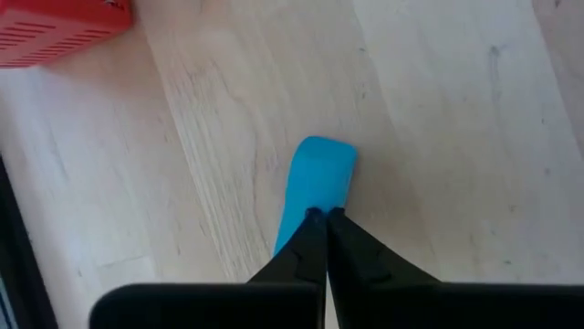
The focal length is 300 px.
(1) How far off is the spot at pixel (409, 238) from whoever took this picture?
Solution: 0.090 meters
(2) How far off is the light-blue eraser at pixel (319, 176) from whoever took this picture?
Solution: 0.094 meters
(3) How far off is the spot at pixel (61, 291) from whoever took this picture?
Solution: 0.178 meters
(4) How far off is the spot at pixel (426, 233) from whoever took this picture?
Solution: 0.087 meters
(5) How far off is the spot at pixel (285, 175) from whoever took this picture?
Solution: 0.102 meters
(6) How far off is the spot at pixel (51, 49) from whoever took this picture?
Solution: 0.125 meters
